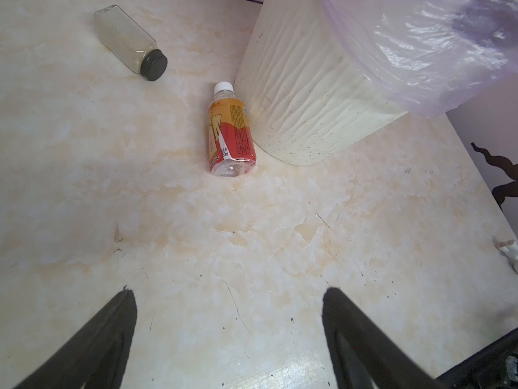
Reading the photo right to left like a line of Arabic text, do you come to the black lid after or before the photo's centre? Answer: after
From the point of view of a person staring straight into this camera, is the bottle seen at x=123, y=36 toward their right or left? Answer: right
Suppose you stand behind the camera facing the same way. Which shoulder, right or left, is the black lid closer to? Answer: left
